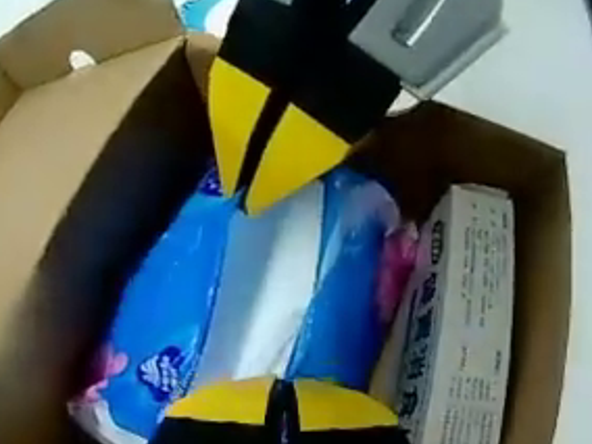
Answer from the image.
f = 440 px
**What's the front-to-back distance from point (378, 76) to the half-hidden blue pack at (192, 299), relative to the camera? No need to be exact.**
approx. 0.03 m

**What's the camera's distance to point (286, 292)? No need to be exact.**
approx. 0.14 m

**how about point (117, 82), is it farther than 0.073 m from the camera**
yes

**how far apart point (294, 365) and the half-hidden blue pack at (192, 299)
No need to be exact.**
approx. 0.04 m

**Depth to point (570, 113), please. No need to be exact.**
approx. 0.27 m

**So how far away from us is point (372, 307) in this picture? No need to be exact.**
approx. 0.14 m

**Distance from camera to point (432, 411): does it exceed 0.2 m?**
no

